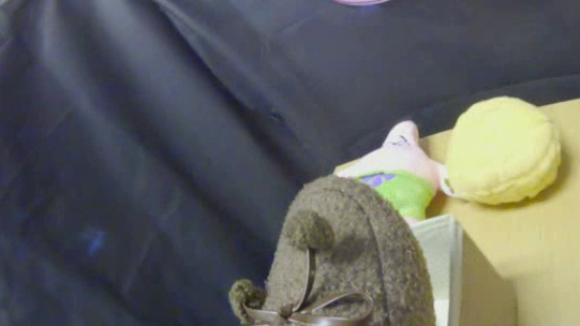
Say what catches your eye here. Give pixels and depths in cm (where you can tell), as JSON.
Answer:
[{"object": "small soft plush toy", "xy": [397, 172], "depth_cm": 47.0}, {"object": "fuzzy brown shoe", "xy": [335, 305]}, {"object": "open white storage box", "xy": [472, 315], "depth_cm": 19.8}]

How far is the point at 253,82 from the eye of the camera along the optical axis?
2.753ft

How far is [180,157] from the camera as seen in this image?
814 mm

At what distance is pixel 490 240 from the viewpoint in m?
0.38

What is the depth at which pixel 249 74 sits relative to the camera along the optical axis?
83.1cm

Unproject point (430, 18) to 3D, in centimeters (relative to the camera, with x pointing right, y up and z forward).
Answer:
(23.4, 34.2, 60.8)

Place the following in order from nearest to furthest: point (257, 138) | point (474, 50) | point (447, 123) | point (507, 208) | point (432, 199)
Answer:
point (507, 208) < point (432, 199) < point (474, 50) < point (447, 123) < point (257, 138)

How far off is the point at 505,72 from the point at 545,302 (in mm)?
540

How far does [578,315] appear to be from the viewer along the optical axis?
0.23m

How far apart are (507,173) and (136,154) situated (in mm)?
723

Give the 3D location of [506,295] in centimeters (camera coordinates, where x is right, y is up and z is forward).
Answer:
(20.8, -14.4, 27.1)

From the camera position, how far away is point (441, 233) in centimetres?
25.1

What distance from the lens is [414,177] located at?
18.19 inches

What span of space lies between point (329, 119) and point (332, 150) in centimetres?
9.8

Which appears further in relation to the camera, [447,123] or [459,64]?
[447,123]

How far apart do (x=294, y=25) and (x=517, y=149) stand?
580 mm

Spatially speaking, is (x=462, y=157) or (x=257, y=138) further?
(x=257, y=138)

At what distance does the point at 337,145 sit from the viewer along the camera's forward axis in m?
0.89
